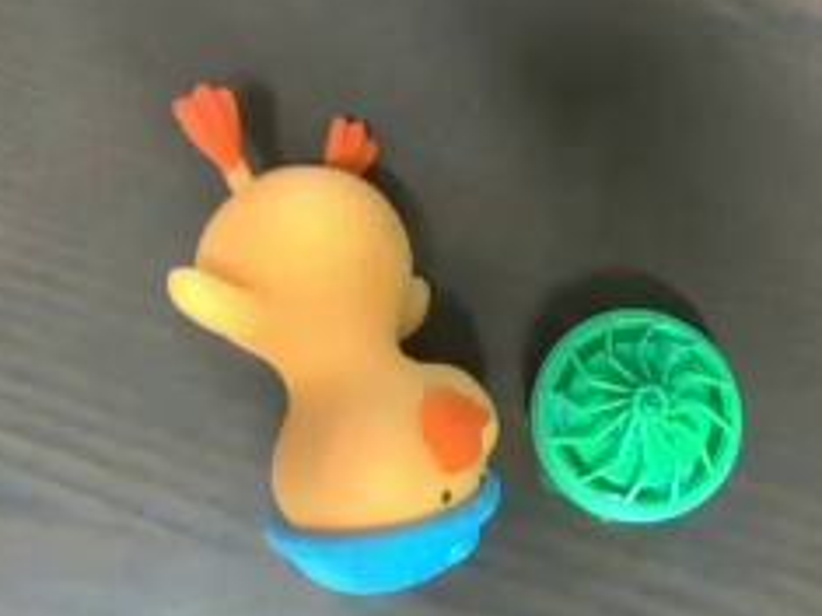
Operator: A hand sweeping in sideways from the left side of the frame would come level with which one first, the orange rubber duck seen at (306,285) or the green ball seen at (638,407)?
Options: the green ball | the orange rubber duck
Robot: the orange rubber duck
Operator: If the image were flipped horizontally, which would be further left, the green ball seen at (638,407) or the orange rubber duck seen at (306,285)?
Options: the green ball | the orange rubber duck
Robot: the green ball
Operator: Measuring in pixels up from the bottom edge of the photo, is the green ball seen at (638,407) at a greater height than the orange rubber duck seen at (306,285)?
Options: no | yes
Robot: no
